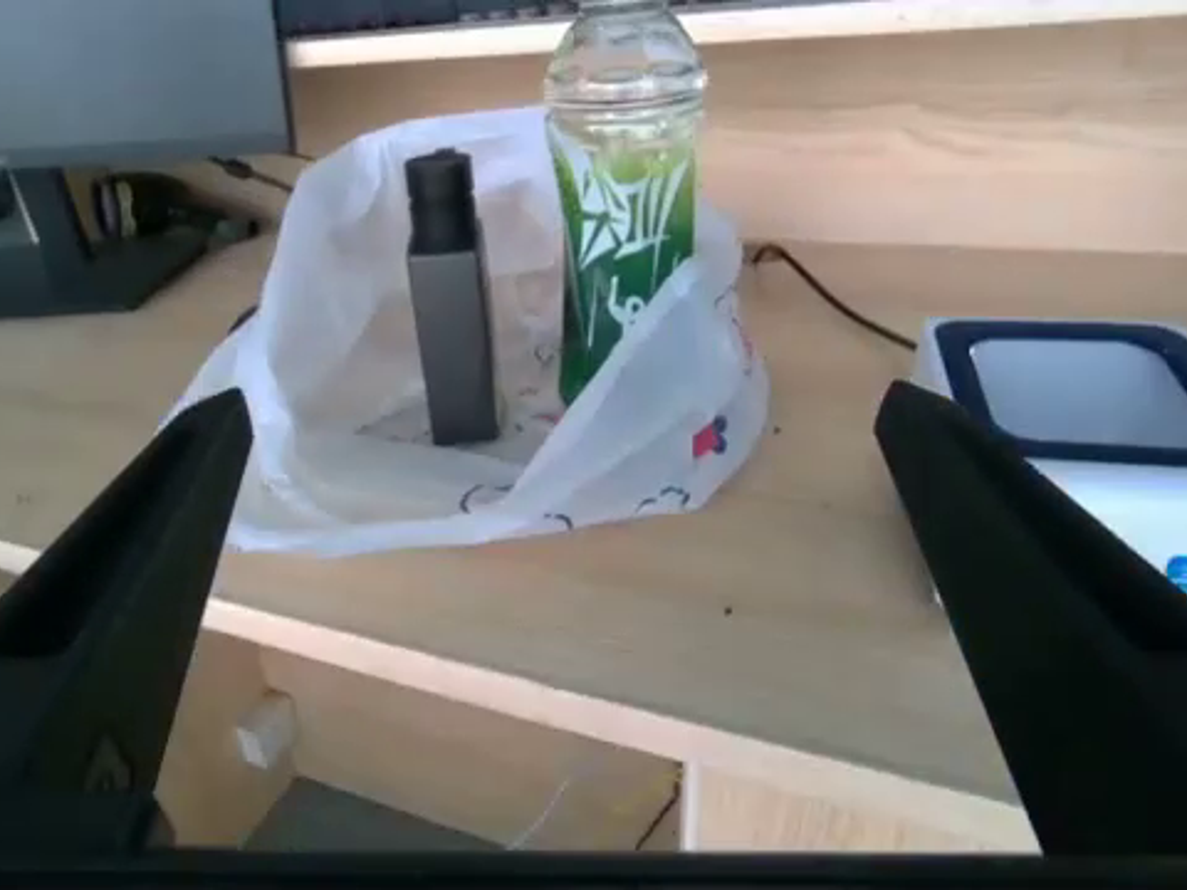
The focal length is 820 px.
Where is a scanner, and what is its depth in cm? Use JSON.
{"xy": [1096, 458], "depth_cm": 28.1}
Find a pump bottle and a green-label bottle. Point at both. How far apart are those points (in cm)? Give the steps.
Pump bottle: pixel (443, 312), depth ≈ 39.4 cm
Green-label bottle: pixel (626, 211), depth ≈ 34.0 cm
Difference across the image ≈ 8.8 cm
Depth difference = 39.4 − 34.0 = 5.4 cm
Total distance = √(difference across the image² + depth difference²) = √(8.8² + 5.4²) = 10.3 cm
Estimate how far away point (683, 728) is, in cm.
28.7
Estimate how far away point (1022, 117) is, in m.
0.587
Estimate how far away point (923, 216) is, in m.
0.646
